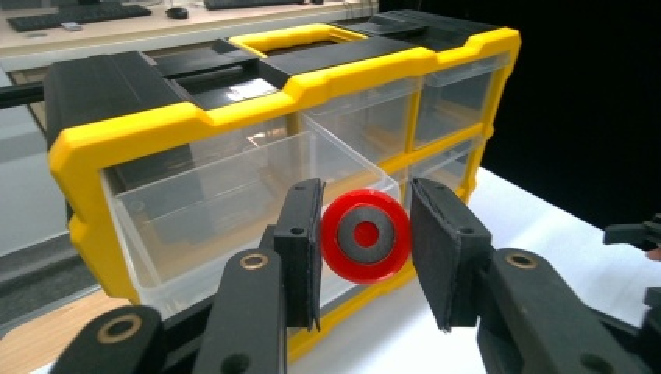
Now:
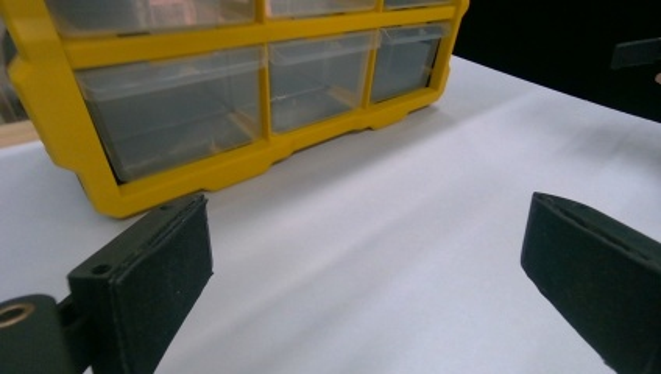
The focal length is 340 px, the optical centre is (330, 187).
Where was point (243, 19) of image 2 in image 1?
hidden
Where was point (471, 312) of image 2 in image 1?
out of view
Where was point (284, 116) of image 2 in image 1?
[325, 307]
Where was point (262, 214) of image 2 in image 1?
out of view
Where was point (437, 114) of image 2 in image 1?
hidden
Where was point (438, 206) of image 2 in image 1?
out of view
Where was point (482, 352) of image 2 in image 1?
out of view
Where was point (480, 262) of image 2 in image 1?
out of view
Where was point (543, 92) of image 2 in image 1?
[556, 217]
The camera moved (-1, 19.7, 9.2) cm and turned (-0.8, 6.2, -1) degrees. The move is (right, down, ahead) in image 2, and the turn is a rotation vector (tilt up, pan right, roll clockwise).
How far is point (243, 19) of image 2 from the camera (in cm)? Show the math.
Match in image 1: hidden, so can't triangulate
Estimated depth ≈ 23.2 cm
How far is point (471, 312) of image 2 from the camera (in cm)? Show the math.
Match in image 1: out of view, so can't triangulate
Estimated depth ≈ 20.6 cm
